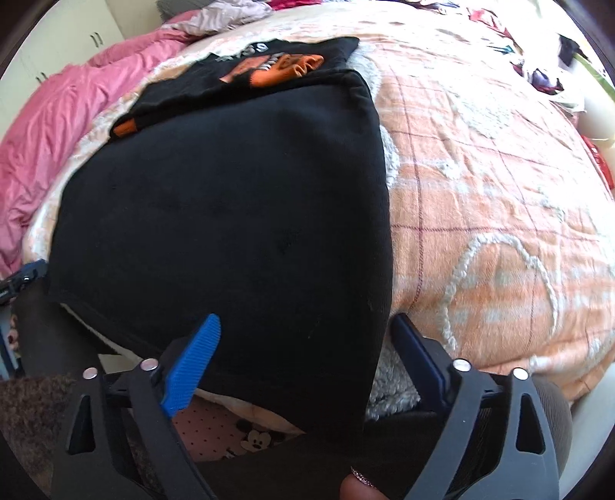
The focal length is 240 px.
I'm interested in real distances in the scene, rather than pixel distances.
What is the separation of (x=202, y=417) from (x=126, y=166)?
14.88 inches

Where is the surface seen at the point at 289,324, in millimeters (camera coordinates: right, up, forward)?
(-8, -34, 108)

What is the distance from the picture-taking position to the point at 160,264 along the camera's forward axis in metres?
0.136

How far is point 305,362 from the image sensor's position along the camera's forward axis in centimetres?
10.3

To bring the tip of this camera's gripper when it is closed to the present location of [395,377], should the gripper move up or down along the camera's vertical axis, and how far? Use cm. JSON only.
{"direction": "down", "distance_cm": 2.0}

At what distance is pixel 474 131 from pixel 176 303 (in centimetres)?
24.9

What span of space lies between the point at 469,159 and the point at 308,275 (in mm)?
132

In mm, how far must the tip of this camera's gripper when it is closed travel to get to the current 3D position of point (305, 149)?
102

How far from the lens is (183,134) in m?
0.176

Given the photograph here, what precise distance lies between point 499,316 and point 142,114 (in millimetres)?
399

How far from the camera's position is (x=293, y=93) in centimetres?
17.4

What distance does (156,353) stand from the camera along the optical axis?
12.8cm

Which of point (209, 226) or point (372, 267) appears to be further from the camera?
point (209, 226)

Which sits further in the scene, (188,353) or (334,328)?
(334,328)

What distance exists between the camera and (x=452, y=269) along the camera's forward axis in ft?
0.320

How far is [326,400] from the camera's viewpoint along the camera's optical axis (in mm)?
95

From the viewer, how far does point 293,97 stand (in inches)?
6.69

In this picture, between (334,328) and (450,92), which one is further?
(450,92)

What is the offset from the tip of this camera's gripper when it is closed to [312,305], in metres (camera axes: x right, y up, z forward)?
(0.002, 0.012, -0.022)

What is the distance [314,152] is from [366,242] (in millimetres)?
68

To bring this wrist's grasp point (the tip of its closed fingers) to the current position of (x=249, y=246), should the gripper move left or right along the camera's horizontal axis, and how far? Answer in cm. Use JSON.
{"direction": "left", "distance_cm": 3.1}

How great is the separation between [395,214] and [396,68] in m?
0.211

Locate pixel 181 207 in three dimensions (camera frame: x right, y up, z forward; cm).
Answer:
(-8.6, 3.1, 14.5)

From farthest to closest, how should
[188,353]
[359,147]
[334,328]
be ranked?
[359,147], [334,328], [188,353]

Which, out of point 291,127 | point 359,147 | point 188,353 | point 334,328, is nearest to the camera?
point 188,353

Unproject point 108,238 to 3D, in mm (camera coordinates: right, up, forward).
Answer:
(-175, 12, 156)

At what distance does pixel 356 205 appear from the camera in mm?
114
